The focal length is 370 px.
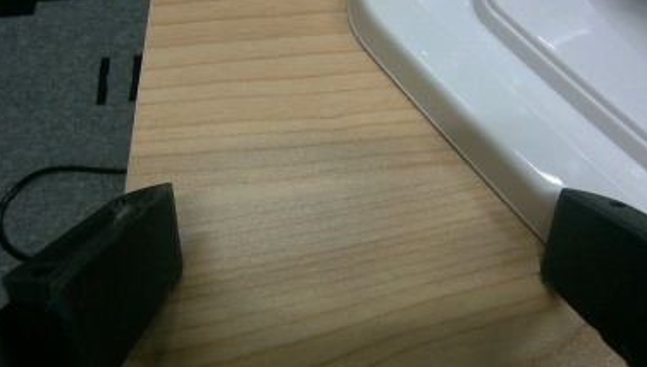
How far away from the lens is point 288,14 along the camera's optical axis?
0.138 metres

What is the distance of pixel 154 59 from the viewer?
0.129 m

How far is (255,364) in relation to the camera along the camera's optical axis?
89mm

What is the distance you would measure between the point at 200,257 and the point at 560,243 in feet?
0.284

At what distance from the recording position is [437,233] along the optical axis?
4.03 inches

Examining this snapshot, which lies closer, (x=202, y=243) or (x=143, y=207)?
(x=143, y=207)

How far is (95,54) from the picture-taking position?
2.907ft

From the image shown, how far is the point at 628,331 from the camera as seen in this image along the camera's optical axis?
6.4cm

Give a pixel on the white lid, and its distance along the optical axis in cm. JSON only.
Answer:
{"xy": [513, 111], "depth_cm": 10.5}

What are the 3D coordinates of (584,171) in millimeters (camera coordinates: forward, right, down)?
(96, 68, -3)

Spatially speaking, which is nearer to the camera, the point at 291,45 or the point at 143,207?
the point at 143,207

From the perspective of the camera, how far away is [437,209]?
105 millimetres

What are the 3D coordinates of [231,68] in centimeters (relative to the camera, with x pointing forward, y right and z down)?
(12.8, -3.1, -3.9)

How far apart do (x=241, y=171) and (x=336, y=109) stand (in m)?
0.036

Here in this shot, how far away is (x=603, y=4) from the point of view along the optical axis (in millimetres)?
130

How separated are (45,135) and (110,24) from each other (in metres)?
0.328

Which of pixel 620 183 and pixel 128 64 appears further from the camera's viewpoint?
pixel 128 64

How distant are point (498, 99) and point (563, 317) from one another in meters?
0.061
